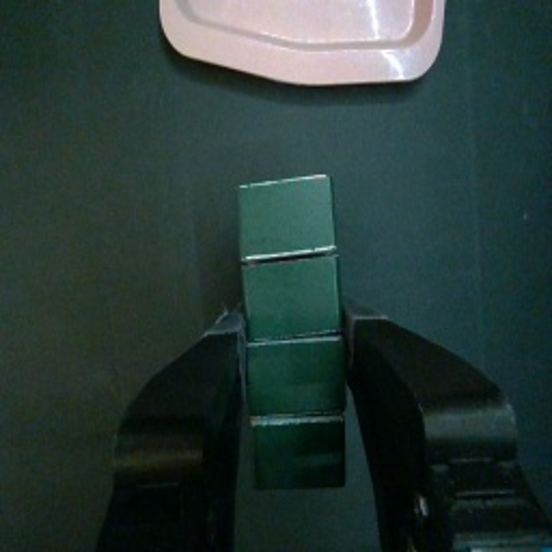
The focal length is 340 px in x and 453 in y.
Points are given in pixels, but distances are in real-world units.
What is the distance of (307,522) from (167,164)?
0.534 ft

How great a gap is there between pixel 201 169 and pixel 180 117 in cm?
2.4

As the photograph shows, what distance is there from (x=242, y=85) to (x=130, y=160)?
6.7 centimetres

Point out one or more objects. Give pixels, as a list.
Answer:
- plate [300, 48]
- sushi roll [292, 281]

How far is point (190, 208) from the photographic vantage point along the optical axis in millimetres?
180

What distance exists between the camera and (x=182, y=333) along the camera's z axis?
18.0cm

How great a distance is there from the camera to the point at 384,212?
18.7 cm

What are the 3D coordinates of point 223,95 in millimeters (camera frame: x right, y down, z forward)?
(-28, -73, 181)

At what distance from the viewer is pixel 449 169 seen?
0.189 m

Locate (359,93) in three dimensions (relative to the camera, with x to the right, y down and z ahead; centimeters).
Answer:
(4.6, -7.6, 18.6)

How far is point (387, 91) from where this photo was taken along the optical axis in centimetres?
18.7

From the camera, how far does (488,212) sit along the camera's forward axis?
190 millimetres

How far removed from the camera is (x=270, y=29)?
18.1cm

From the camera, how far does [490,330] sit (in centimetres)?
19.0

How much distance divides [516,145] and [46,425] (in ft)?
0.931
